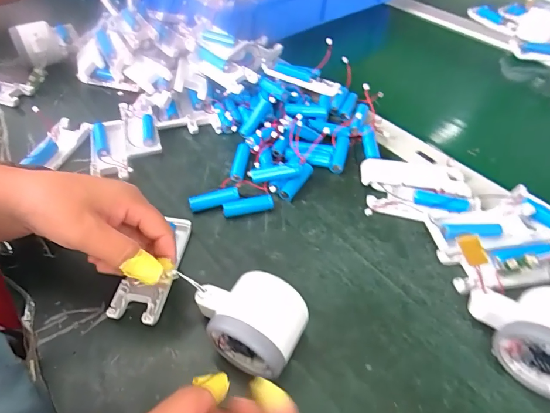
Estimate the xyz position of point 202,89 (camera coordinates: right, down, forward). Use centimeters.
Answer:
(-9.1, -14.7, 46.7)

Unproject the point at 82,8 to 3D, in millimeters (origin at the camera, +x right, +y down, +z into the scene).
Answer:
(-384, -395, 723)

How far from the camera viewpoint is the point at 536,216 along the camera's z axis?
0.378 metres

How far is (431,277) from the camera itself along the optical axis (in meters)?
0.346

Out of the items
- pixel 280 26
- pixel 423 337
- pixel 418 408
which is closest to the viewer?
pixel 418 408

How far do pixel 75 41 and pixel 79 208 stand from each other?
459mm

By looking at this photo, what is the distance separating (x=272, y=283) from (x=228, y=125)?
0.810 feet

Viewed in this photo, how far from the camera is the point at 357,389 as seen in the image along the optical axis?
0.911 ft

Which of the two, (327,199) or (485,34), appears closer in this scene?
(327,199)

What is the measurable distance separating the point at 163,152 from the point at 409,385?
339 mm

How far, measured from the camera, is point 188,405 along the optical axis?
0.698 feet

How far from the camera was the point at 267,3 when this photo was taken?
58.9 centimetres

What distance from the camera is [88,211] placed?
25.4 cm

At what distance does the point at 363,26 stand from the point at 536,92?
33.9 cm

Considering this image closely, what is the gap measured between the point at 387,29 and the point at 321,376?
0.706m

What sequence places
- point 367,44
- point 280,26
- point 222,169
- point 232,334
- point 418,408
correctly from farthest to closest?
point 367,44
point 280,26
point 222,169
point 418,408
point 232,334

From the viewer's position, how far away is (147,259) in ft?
0.868

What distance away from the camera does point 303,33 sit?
61.9 cm

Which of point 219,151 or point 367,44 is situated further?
point 367,44

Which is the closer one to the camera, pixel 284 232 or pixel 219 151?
pixel 284 232

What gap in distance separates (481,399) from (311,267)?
0.507 ft

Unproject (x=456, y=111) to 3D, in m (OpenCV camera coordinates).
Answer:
(0.407, -0.214, 0.881)

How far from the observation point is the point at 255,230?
0.368 meters
